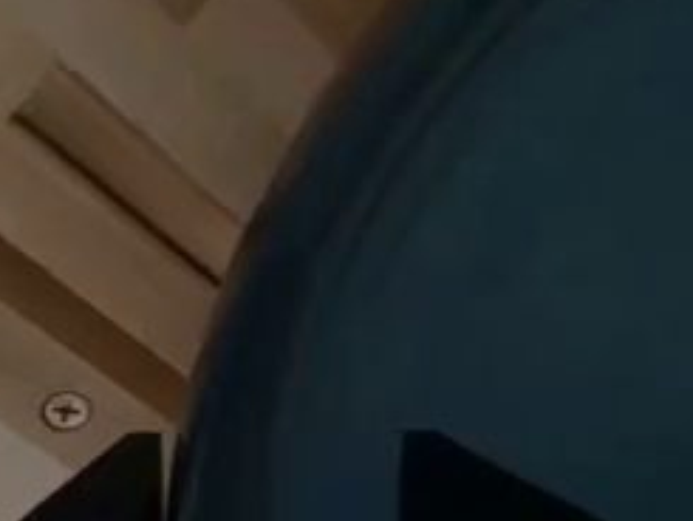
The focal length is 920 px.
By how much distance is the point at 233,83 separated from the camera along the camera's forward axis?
0.138 m

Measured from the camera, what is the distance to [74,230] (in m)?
0.141

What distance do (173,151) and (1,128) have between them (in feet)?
0.085

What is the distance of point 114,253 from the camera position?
145mm

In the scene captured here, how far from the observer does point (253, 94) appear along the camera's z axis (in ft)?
0.457

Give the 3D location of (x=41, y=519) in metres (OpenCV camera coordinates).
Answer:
(-0.026, 0.022, 0.075)

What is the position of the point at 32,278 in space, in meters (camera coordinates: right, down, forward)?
(-0.051, 0.003, 0.143)

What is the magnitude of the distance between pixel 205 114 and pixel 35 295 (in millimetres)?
41

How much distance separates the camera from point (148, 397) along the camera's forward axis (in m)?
0.159

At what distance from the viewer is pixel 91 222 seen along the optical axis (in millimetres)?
142

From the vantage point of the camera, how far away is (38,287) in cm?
14.4

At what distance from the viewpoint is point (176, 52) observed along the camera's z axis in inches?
5.24

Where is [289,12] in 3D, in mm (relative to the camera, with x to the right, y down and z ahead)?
(-9, -36, 135)

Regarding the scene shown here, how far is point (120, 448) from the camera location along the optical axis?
0.094 metres
